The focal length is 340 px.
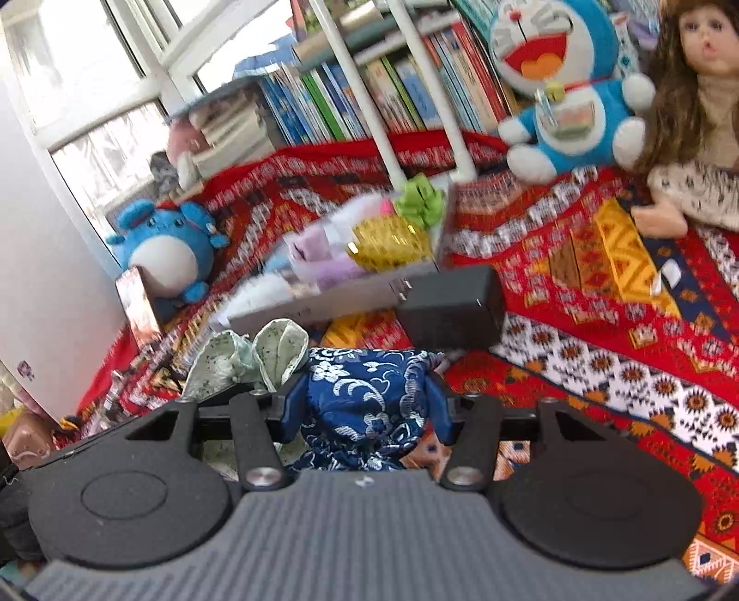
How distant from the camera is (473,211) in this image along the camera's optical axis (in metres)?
0.384

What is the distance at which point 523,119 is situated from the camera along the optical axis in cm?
36.0

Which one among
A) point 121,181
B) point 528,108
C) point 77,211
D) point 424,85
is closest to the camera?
point 528,108

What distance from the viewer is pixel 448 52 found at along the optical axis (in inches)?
15.75

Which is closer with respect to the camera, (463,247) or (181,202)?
(463,247)

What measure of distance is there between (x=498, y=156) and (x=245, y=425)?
1.562 feet

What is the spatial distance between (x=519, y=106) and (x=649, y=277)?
322 mm

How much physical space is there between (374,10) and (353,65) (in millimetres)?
106

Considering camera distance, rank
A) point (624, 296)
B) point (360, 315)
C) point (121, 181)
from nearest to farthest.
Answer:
point (624, 296) < point (360, 315) < point (121, 181)

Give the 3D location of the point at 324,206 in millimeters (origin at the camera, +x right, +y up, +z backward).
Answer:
(-71, 151, -572)

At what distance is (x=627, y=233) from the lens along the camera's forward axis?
22.2cm

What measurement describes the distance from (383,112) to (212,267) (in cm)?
46.7

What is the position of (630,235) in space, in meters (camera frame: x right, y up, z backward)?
(0.217, 0.049, -0.219)

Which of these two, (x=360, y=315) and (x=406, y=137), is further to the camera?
(x=406, y=137)

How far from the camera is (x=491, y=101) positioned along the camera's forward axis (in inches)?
16.20

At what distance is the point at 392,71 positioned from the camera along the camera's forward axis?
1.462ft

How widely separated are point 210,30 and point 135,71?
28.1cm

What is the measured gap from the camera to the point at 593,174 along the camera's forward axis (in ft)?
1.009

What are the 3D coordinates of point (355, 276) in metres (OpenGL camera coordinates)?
(-0.009, 0.016, -0.306)

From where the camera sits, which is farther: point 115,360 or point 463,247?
point 115,360

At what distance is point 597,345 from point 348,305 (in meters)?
0.213

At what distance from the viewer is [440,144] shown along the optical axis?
1.537 feet

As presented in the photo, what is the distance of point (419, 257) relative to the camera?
0.281 metres
